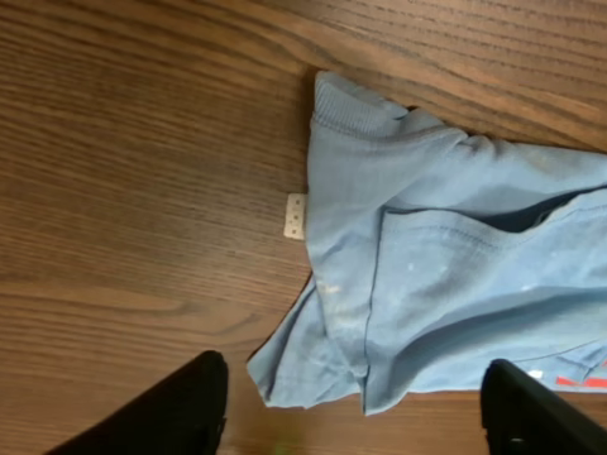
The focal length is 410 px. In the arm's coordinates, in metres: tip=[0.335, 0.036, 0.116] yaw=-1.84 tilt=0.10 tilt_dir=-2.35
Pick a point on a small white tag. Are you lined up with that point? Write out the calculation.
Small white tag: pixel (296, 201)
Going straight down, the gripper lands at: (334, 182)
Error right in the image ≈ -0.020 m
Error up in the image ≈ -0.014 m
Image right, in the arm's axes = (cos(yaw), sin(yaw)) = (cos(-1.84), sin(-1.84)) = (-0.266, -0.964)
Image up, in the arm's axes = (-sin(yaw), cos(yaw)) = (0.964, -0.266)
Move = error right · image right + error up · image up = -0.020 · (-0.266, -0.964) + (-0.014) · (0.964, -0.266) = (-0.008, 0.023) m
Target = tip + move = (0.335, 0.036) + (-0.008, 0.023) = (0.327, 0.059) m
Distance to move = √((-0.008)² + 0.023²) = 0.024 m
Lined up (within 0.02 m)? 0.024 ≥ 0.02, so no
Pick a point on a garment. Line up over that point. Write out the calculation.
Garment: pixel (529, 254)
Going straight down, the gripper lands at: (334, 182)
Error right in the image ≈ 0.103 m
Error up in the image ≈ -0.043 m
Image right, in the arm's axes = (cos(yaw), sin(yaw)) = (cos(-1.84), sin(-1.84)) = (-0.266, -0.964)
Image up, in the arm's axes = (-sin(yaw), cos(yaw)) = (0.964, -0.266)
Move = error right · image right + error up · image up = 0.103 · (-0.266, -0.964) + (-0.043) · (0.964, -0.266) = (-0.069, -0.088) m
Target = tip + move = (0.335, 0.036) + (-0.069, -0.088) = (0.266, -0.052) m
Distance to move = √((-0.069)² + (-0.088)²) = 0.112 m
Lined up before moving (within 0.02 m)? 0.112 ≥ 0.02, so no
